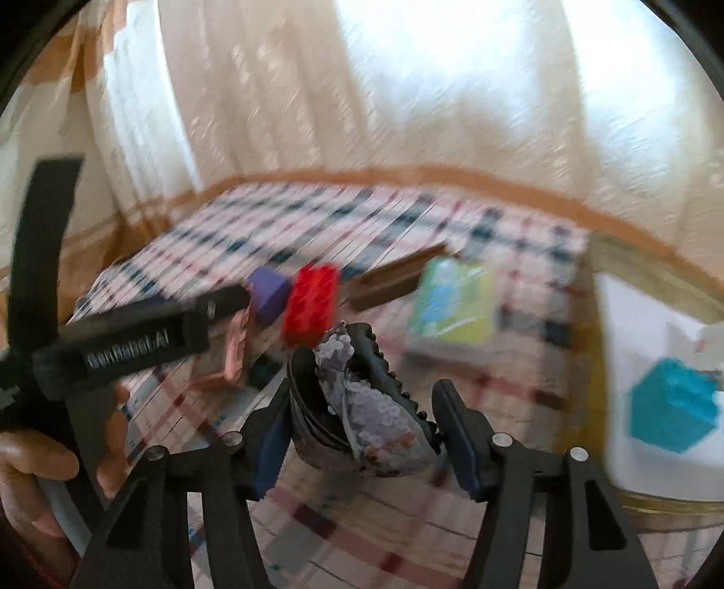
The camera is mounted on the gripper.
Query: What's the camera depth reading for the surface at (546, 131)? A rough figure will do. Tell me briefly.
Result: The estimated depth of the surface at (546, 131) from the camera is 20 centimetres.
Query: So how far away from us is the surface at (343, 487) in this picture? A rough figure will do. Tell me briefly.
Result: The surface at (343, 487) has a depth from the camera of 11 centimetres.
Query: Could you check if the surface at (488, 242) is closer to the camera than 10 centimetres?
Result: no
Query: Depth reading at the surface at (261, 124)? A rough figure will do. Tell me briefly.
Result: The estimated depth of the surface at (261, 124) from the camera is 37 centimetres.
